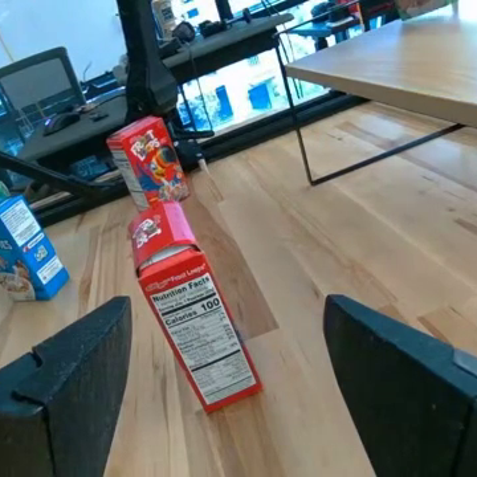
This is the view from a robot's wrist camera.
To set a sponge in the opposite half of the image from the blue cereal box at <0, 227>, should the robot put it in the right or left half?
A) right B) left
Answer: A
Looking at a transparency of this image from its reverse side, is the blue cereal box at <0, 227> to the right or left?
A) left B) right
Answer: B
